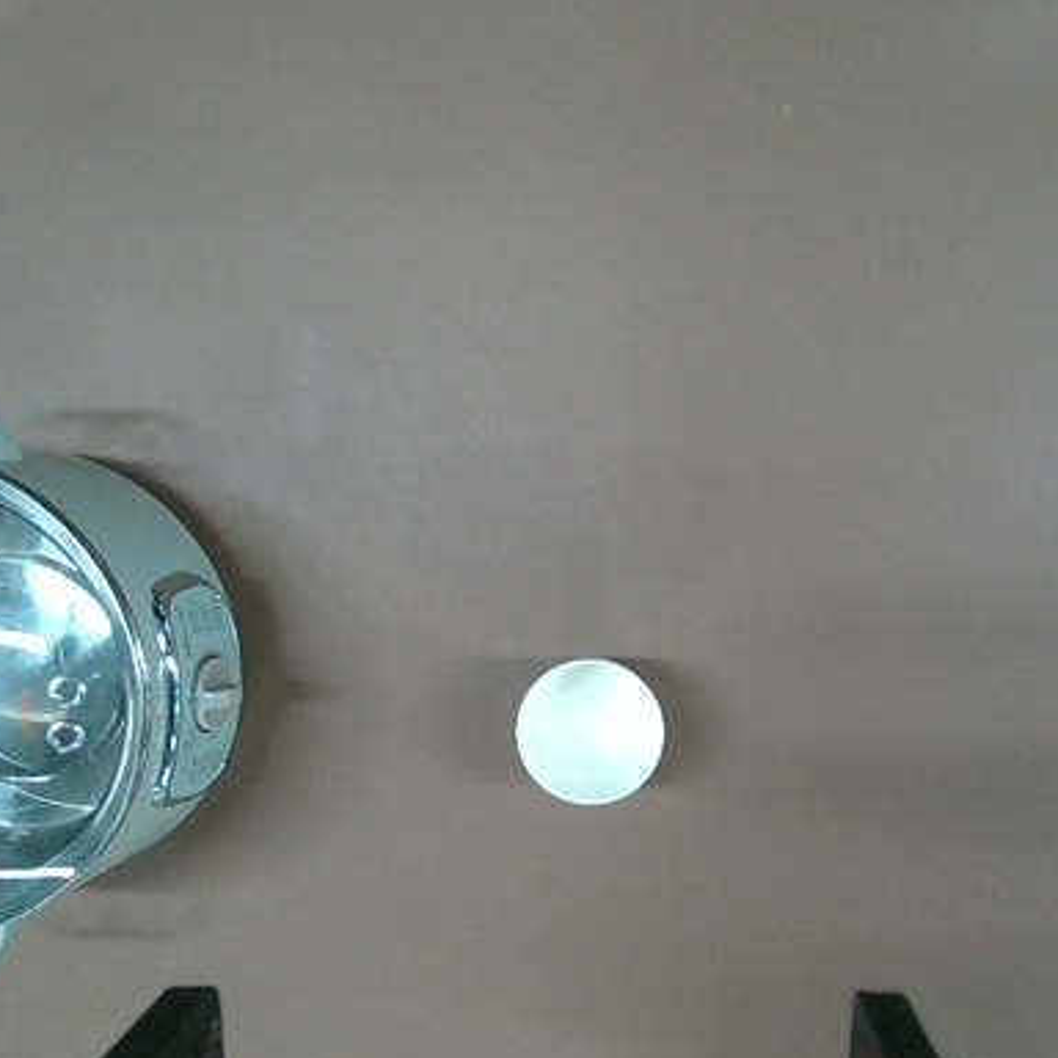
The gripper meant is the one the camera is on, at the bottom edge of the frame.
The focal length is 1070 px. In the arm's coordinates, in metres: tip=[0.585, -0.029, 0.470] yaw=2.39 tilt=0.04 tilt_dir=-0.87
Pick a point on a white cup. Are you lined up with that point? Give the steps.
White cup: at (590, 717)
Where the gripper would land: (616, 701)
Offset right in the image ≈ -0.014 m
Offset up in the image ≈ -0.009 m
Image right, in the arm's axes = (cos(yaw), sin(yaw)) = (cos(2.39), sin(2.39)) = (-0.731, 0.683)
Image up, in the arm's axes = (-sin(yaw), cos(yaw)) = (-0.683, -0.731)
Move = offset right × image right + offset up × image up = -0.014 × (-0.731, 0.683) + (-0.009) × (-0.683, -0.731) = (0.016, -0.003) m
Target = tip + move = (0.585, -0.029) + (0.016, -0.003) = (0.601, -0.032) m
Length of the move = √(0.016² + (-0.003)²) = 0.016 m
Lined up (within 0.02 m)? 0.016 < 0.02, so yes
